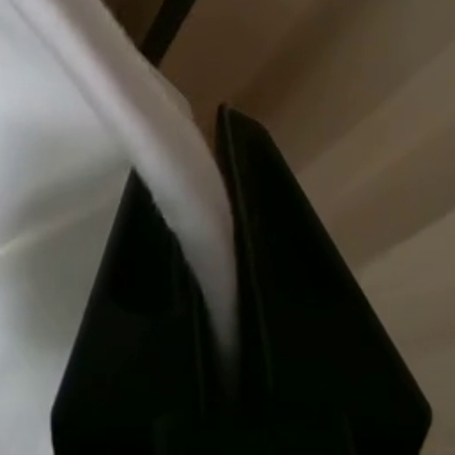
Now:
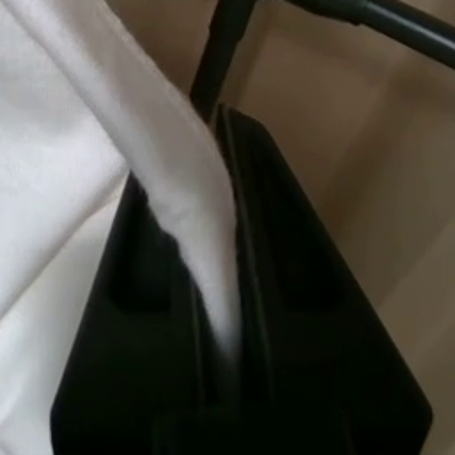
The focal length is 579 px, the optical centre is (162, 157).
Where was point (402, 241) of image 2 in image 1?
[371, 80]
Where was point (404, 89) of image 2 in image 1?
out of view
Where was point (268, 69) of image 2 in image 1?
out of view
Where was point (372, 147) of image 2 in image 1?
out of view
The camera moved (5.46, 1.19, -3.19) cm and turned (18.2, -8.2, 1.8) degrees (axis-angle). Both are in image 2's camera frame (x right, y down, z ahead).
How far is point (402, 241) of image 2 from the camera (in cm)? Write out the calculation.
Same point in image 1: (371, 80)
Lens distortion: small
Without the rotation = (371, 80) rotated by (-18.2, 8.2, -1.8) degrees = (473, 258)
Disparity in x = 473 - 402 = 71 px
Pixels from centre = 473 - 162 = 311 px
Depth = (focal length * move right - pixels from centre * move ahead) / disparity = (579 * 5.46 - 311 * (-3.19)) / 71 = (3161.34 - (-992.09)) / 71 = 4153.43 / 71 = 58.5 cm
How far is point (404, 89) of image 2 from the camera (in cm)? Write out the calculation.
Same point in image 1: out of view, so can't triangulate
Estimated depth ~ 53.2 cm
